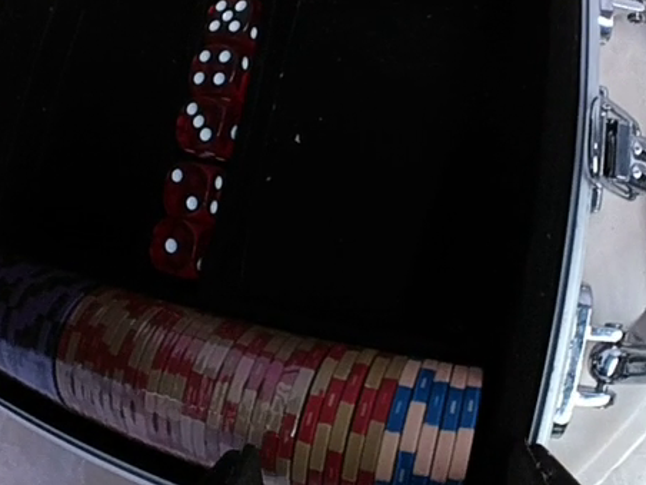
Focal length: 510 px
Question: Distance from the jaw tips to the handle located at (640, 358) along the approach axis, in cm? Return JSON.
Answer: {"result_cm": 2.0}

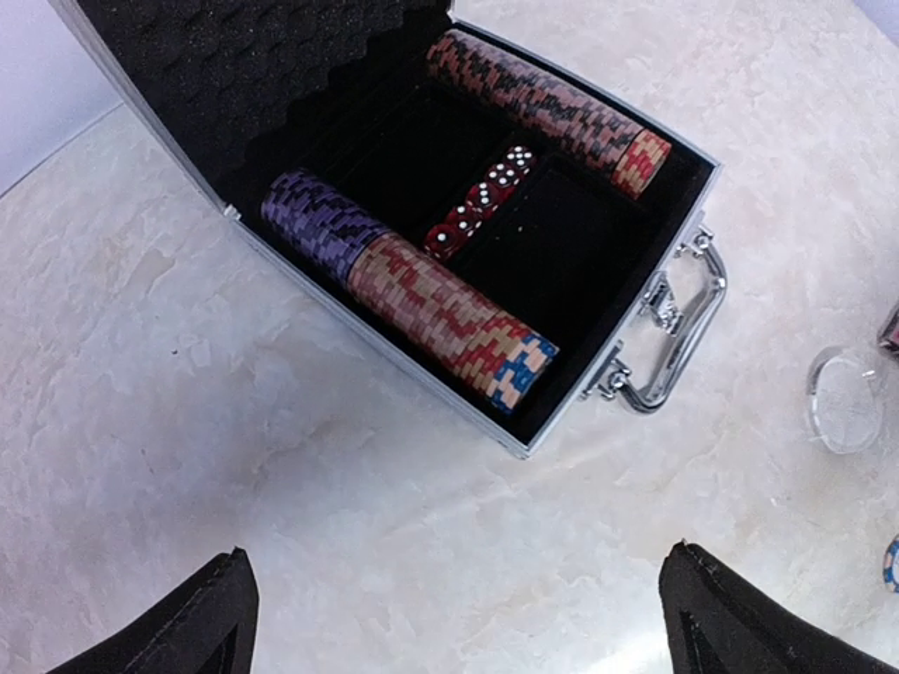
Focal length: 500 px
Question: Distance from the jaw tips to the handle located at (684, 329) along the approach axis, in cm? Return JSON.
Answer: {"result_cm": 16.3}

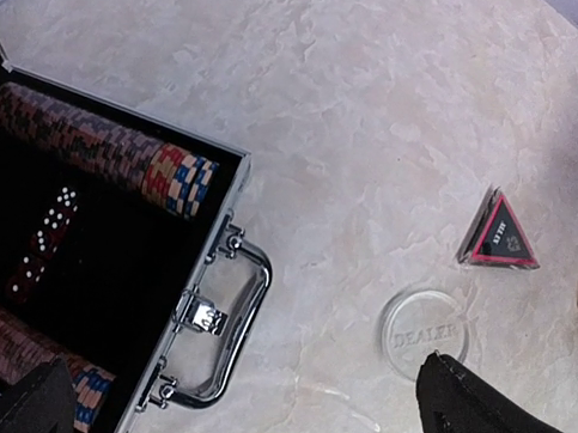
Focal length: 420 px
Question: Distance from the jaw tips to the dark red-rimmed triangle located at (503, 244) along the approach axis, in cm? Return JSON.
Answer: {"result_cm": 14.9}

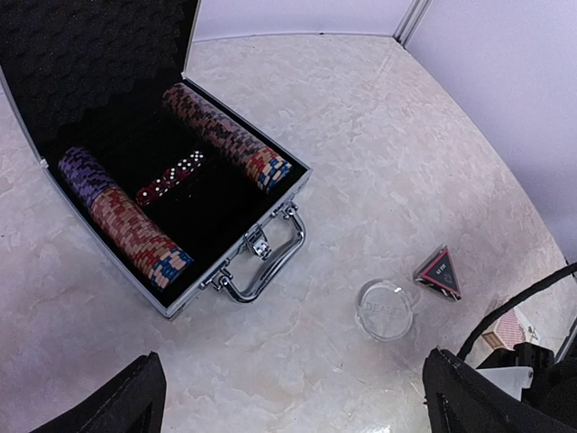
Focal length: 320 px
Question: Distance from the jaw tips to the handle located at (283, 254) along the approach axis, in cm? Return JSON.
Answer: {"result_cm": 19.2}

